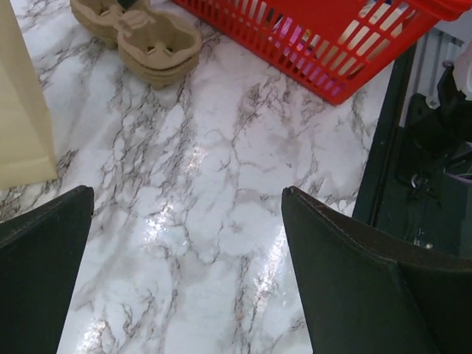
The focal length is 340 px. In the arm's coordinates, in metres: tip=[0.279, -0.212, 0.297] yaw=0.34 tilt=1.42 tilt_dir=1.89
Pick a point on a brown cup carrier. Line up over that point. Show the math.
Brown cup carrier: pixel (159, 45)
Spot straight below the gripper: (162, 292)
Gap right in the image ≈ -0.027 m
Gap up in the image ≈ 0.353 m
Image right, in the arm's axes = (cos(yaw), sin(yaw)) = (cos(0.34), sin(0.34)) = (0.943, 0.333)
Image up, in the arm's axes = (-sin(yaw), cos(yaw)) = (-0.333, 0.943)
Move = gap right · image right + gap up · image up = -0.027 · (0.943, 0.333) + 0.353 · (-0.333, 0.943) = (-0.143, 0.324) m
Target = tip + move = (0.279, -0.212) + (-0.143, 0.324) = (0.136, 0.112) m
Distance to move = √((-0.143)² + 0.324²) = 0.354 m
Lined up to begin with (within 0.02 m)? 0.354 ≥ 0.02, so no
